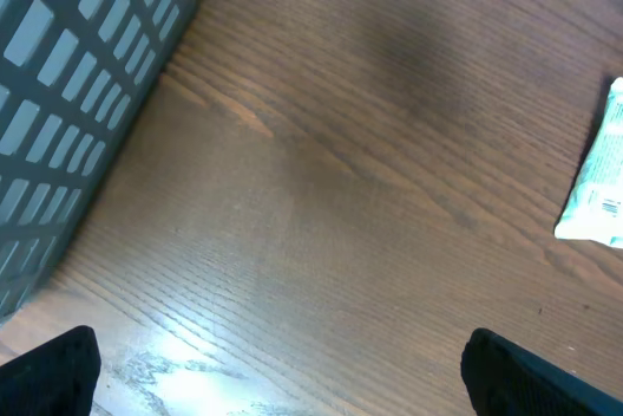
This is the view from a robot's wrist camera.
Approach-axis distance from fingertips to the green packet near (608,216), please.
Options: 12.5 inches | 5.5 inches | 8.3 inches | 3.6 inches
8.3 inches
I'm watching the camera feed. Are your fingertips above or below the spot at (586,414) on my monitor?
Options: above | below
above
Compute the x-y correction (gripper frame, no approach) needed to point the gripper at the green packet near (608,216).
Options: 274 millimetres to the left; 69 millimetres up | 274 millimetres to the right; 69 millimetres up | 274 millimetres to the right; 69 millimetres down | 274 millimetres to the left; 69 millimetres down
274 millimetres to the right; 69 millimetres down
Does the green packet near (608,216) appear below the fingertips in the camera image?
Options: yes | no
no
